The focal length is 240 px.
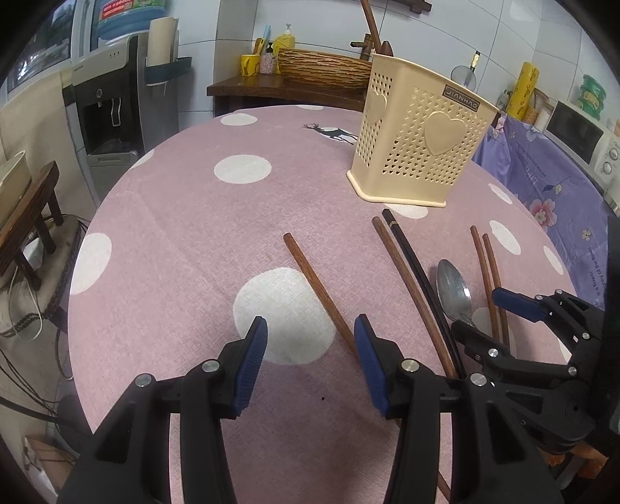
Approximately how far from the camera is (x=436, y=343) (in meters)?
0.150

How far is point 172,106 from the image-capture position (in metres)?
0.661

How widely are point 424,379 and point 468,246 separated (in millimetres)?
227

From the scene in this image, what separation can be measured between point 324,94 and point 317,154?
0.495m

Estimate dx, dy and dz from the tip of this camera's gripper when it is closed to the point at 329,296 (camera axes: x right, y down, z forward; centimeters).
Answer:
(1.4, -0.9, 3.5)

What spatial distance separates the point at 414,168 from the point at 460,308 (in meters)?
0.150

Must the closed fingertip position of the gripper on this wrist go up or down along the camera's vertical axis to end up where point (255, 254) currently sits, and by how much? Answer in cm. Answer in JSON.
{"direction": "up", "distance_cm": 3.9}

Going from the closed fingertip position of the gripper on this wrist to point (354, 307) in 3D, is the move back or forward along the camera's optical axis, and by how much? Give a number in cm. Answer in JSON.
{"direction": "forward", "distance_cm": 3.2}

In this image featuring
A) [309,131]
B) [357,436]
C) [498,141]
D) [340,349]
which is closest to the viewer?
[357,436]

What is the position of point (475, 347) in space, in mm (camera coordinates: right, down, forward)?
(112, 59, 126)

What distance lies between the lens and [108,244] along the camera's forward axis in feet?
0.523

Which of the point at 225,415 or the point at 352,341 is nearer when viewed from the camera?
the point at 225,415

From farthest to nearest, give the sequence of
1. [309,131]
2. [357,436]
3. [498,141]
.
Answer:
1. [498,141]
2. [309,131]
3. [357,436]

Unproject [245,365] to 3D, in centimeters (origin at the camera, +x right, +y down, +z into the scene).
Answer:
(-2.5, 4.0, 8.1)

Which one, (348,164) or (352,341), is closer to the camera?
(352,341)

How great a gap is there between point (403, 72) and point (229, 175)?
208 mm

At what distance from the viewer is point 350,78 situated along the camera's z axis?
0.617m

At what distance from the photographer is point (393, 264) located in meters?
0.195

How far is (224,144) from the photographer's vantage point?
29.5cm

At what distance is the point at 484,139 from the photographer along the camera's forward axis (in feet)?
1.971

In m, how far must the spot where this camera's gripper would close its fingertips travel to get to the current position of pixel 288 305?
0.030

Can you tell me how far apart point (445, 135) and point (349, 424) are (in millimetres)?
259

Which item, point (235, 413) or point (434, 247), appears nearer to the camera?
point (235, 413)

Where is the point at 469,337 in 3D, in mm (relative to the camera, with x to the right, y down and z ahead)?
(114, 56, 137)

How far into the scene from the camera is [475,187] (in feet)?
1.177

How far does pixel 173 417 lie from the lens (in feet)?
0.314

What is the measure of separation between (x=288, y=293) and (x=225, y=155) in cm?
21.7
